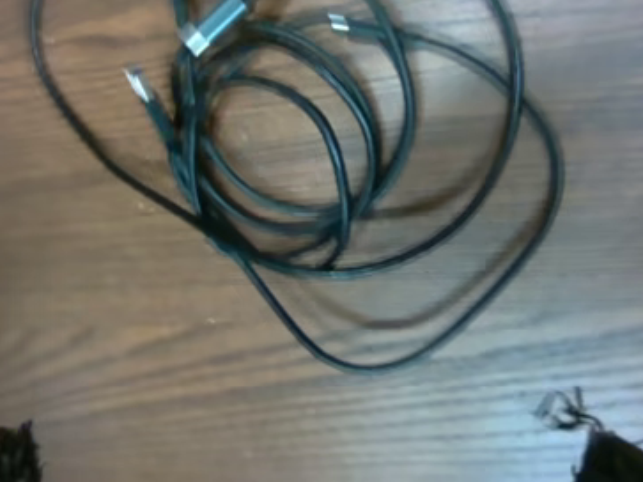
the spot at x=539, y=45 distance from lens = 22.8 centimetres
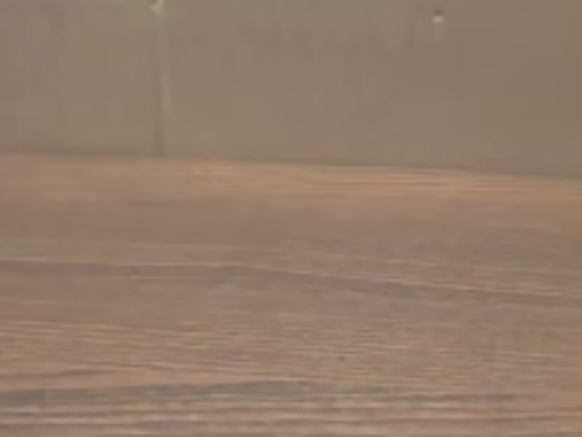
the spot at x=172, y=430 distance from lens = 38.4 centimetres
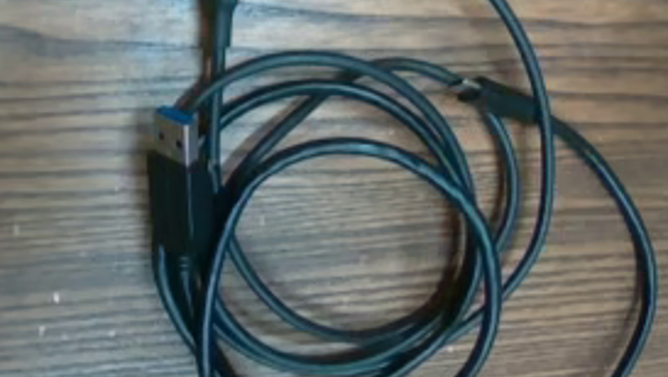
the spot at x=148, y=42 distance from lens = 22.4 centimetres
